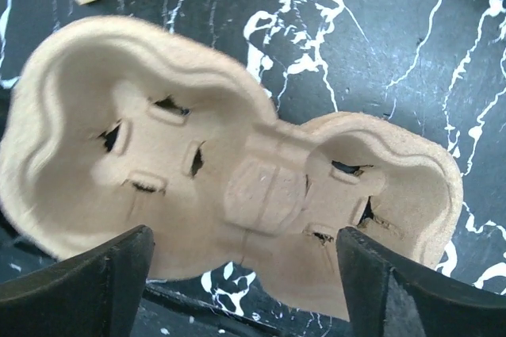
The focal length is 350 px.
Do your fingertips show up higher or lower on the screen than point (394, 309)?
Higher.
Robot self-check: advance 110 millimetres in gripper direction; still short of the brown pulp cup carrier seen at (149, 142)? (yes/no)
No.
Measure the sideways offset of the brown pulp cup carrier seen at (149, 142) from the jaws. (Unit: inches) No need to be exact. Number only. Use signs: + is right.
-2
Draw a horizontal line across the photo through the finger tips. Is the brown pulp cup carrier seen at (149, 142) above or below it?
Above.
